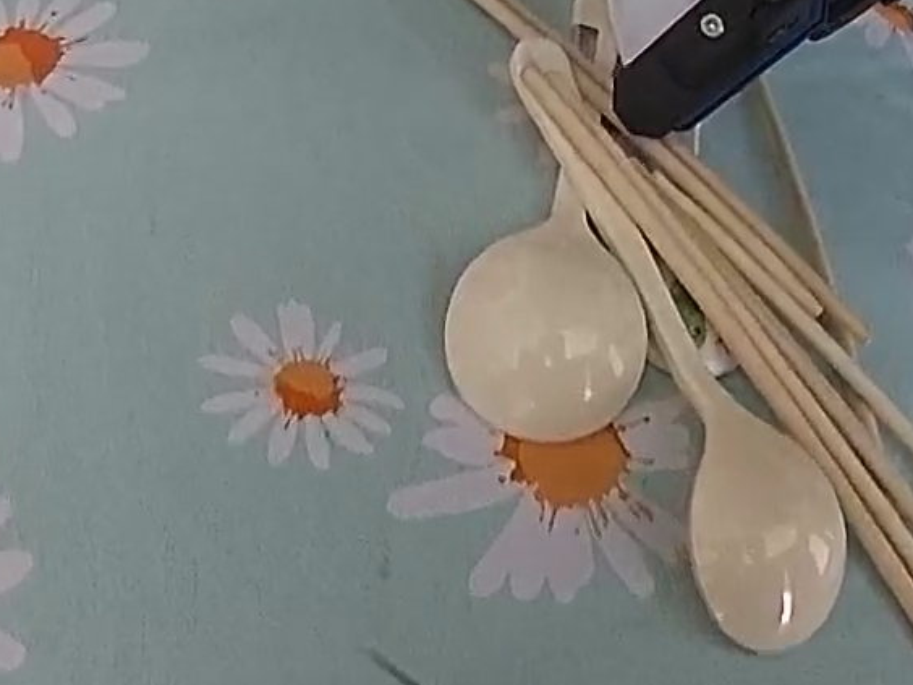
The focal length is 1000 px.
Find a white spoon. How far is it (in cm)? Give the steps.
Pixel: (547, 310)
Edge pixels: (489, 246), (600, 428)
Apparent size = sqrt((600 - 489)^2 + (428 - 246)^2) = 213 px
Physical size: about 4.5 cm
Distance from the camera = focal length * physical size / apparent size = 1000 * 4.5 / 213 = 21.1 cm
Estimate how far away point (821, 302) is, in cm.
24.4
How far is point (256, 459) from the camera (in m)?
0.184
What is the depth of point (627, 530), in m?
0.201
